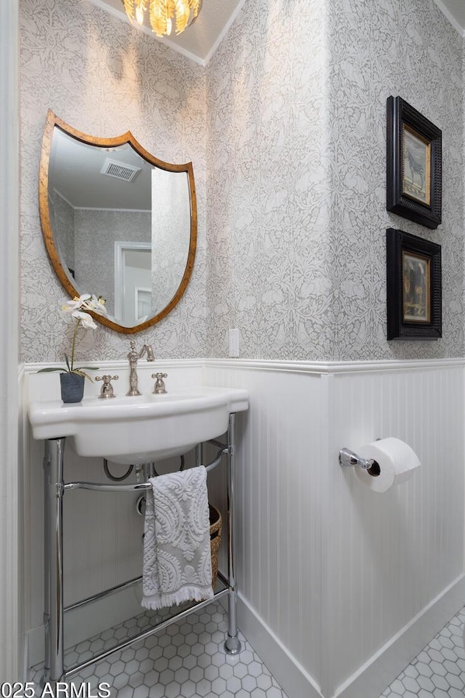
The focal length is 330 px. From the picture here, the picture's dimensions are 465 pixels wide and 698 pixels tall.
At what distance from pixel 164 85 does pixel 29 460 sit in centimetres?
159

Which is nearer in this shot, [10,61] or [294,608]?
[10,61]

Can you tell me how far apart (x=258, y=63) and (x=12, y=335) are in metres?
1.24

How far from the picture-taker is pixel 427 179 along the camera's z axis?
1203 millimetres

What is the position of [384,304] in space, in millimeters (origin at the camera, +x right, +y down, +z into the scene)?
(480, -141, 1052)

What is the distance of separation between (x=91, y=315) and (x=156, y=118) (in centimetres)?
89

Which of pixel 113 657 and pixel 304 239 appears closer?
pixel 304 239

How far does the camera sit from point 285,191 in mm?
1051

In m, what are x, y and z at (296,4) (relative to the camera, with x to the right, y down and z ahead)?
(0.19, -1.05, 1.02)

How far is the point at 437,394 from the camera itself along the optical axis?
126cm

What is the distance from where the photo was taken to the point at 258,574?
45.8 inches

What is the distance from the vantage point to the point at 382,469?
88cm

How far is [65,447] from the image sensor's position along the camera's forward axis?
1.23 meters

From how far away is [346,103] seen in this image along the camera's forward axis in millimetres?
954

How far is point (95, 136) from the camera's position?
129 centimetres

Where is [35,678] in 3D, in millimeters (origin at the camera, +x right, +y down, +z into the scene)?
(-636, 1062, 1075)

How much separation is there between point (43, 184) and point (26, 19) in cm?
57

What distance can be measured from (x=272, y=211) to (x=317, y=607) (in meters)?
1.18

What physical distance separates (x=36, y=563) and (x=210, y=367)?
36.5 inches

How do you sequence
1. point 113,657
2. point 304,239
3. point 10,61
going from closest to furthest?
point 10,61 < point 304,239 < point 113,657

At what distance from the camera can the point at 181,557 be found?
97 centimetres

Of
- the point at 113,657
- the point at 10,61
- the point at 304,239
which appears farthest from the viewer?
the point at 113,657
